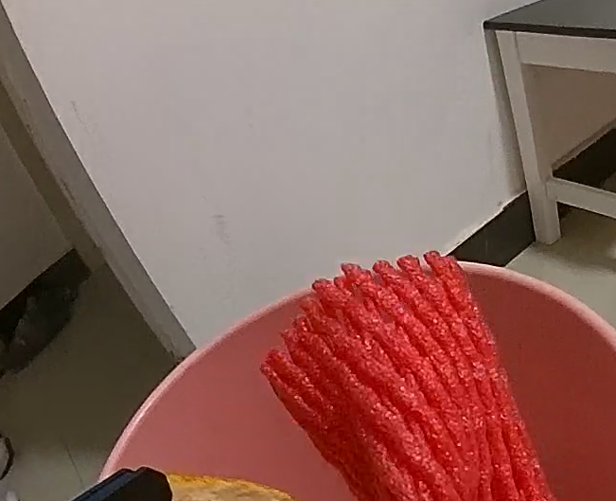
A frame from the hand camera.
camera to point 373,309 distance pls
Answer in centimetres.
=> 13.1 cm, roughly.
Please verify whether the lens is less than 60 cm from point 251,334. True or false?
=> True.
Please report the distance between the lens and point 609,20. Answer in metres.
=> I'd estimate 0.752 m.
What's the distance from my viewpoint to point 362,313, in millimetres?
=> Depth: 129 mm.
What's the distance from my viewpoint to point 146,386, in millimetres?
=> Approximately 1192 mm.
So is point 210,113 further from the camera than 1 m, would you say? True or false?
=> False.
